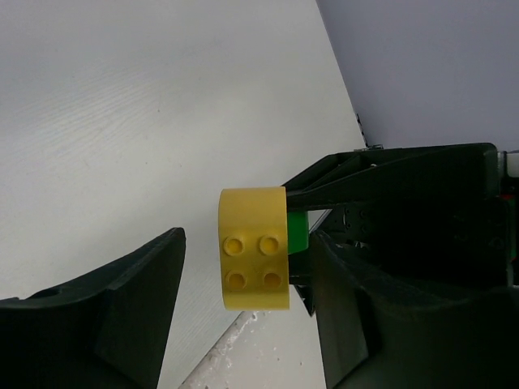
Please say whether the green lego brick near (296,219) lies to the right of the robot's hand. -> yep
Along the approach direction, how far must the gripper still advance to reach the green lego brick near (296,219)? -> 2.3 cm
